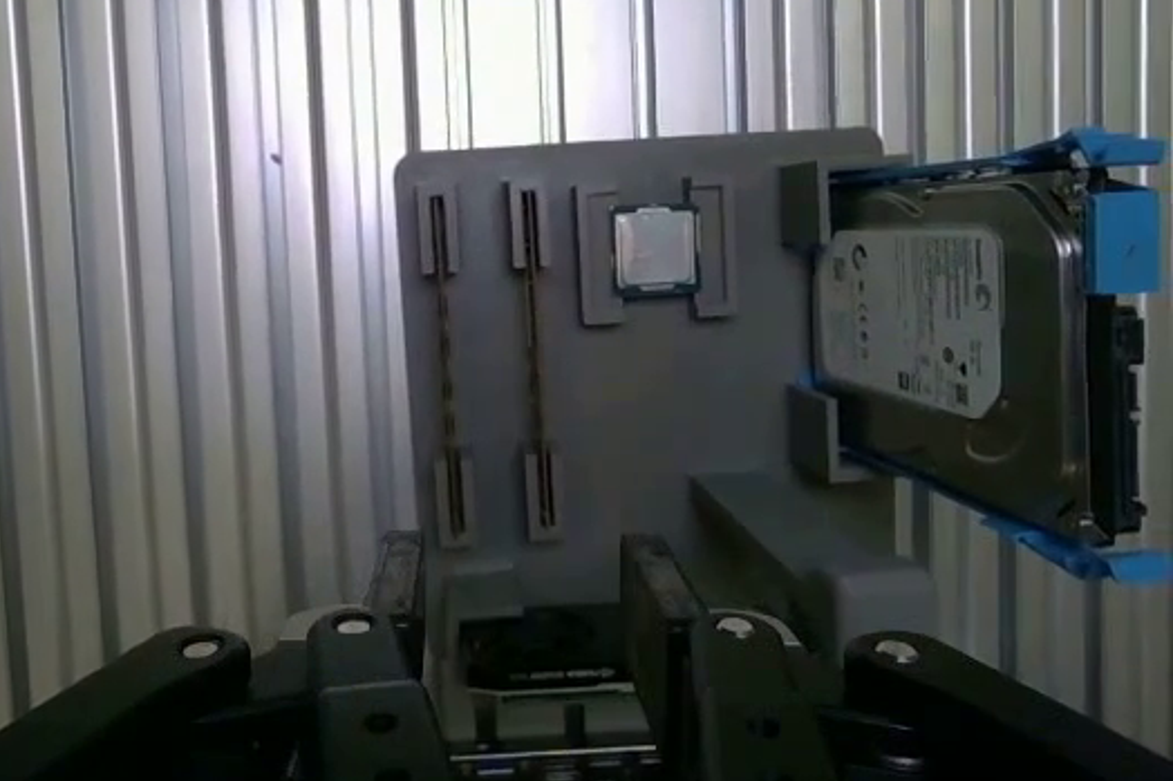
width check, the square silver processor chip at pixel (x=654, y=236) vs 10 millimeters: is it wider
yes
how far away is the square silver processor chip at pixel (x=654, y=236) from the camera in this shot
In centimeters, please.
35.8 centimeters
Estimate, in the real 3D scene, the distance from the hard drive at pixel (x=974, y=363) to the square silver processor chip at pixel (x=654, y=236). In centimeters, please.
12.7 centimeters
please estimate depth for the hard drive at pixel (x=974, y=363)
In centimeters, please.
26.8 centimeters
